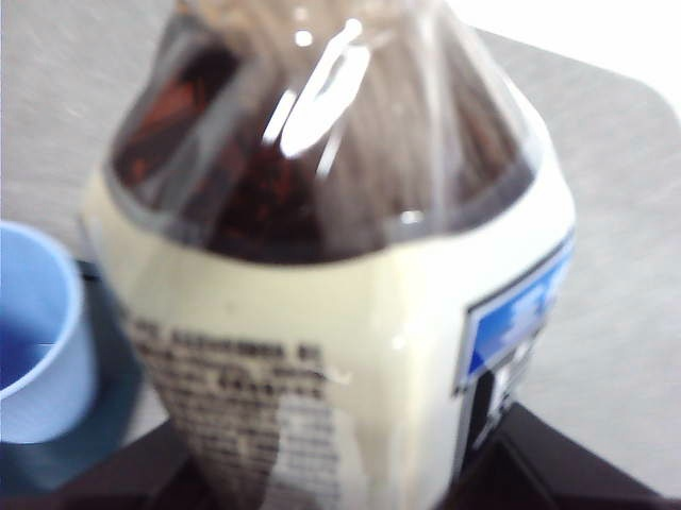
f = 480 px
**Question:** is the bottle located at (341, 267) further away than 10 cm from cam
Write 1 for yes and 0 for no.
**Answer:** 0

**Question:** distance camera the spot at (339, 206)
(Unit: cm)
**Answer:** ~11.8 cm

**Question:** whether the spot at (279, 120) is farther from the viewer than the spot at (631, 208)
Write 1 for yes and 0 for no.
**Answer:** 0

